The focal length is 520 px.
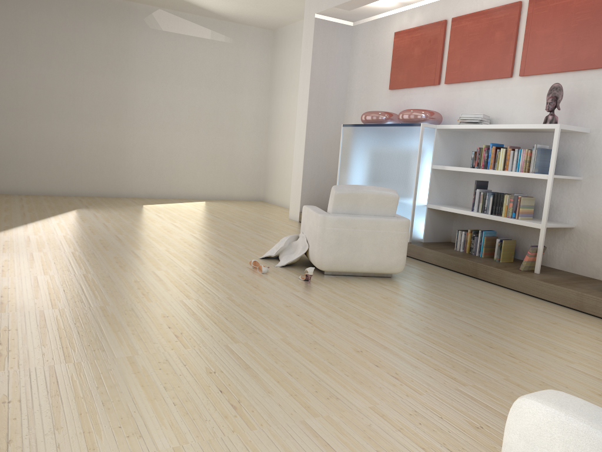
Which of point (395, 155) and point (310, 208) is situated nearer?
point (310, 208)

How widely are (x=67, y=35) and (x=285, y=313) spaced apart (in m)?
7.81

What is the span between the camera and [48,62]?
9022 mm

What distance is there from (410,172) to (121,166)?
6011 millimetres

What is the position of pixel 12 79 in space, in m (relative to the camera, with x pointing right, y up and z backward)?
(-4.88, 2.48, -8.80)

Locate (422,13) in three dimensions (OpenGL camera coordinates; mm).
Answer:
(1625, 2832, -6947)

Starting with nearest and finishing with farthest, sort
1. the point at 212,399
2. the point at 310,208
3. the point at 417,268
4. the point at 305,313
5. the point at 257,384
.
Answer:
the point at 212,399 → the point at 257,384 → the point at 305,313 → the point at 310,208 → the point at 417,268

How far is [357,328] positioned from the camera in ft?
11.3

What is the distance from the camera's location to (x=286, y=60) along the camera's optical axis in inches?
410

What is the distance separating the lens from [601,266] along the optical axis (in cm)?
486

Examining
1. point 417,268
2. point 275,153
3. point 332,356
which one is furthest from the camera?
point 275,153

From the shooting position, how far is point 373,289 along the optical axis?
4.51m

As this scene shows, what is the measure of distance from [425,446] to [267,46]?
10.0m

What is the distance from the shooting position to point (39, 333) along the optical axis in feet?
9.59

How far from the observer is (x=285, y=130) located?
1043cm

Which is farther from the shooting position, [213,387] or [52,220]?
[52,220]

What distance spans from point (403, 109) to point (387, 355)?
4.98 metres

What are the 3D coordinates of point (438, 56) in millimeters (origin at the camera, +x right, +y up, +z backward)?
(1756, 2160, -6639)

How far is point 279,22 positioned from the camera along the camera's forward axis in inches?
399

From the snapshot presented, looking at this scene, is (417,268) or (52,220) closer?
(417,268)

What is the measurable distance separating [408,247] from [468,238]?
2.32ft

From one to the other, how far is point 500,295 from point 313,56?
4991 mm

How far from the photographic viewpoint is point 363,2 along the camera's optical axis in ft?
23.7
